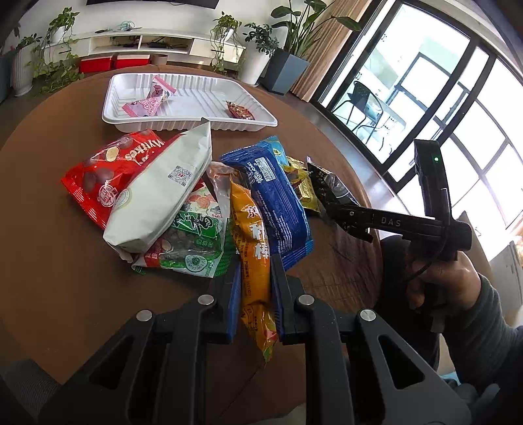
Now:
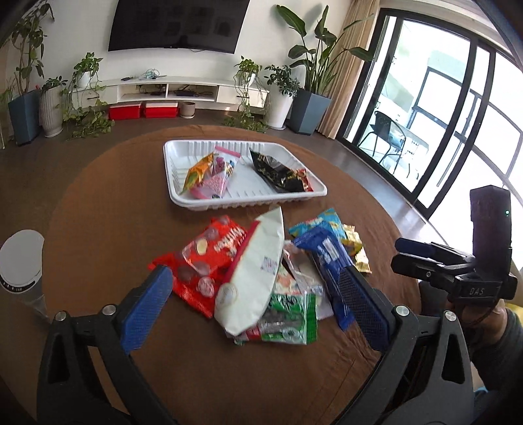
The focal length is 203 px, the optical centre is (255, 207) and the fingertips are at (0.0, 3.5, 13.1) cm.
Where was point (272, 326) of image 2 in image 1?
[177, 252]
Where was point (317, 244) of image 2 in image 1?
[248, 160]
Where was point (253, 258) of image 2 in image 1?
[162, 165]
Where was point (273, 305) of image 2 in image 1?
[180, 225]
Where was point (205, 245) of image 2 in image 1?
[116, 152]
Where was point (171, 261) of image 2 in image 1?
[79, 169]
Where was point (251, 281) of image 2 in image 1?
[151, 188]
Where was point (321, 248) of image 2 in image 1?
[252, 166]
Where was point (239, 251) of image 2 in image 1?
[149, 159]
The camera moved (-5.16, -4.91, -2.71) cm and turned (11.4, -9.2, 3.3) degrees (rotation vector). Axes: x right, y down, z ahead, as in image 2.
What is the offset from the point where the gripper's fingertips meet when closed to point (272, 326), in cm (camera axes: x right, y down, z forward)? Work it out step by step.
Match in image 1: (177, 252)
Lens distortion: too large to triangulate
Estimated depth: about 17.6 cm
Right of the camera: about 1.7 cm
Down from the camera: about 11.9 cm
From the fingertips = (right, down, depth) - fingertips = (1.7, 11.9, 17.6) - (0.0, 3.5, 13.1) = (1.7, 8.4, 4.5) cm
Would closing now pinch that exact spot? no
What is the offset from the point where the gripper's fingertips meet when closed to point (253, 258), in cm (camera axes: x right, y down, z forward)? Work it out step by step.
Match in image 1: (162, 165)
Lens distortion: too large to triangulate
Estimated depth: about 19.5 cm
Right of the camera: about -0.2 cm
Down from the camera: about 5.1 cm
From the fingertips = (right, down, depth) - fingertips = (-0.2, 5.1, 19.5) - (0.0, 3.5, 13.1) = (-0.2, 1.6, 6.4) cm
Would closing now pinch that exact spot? no
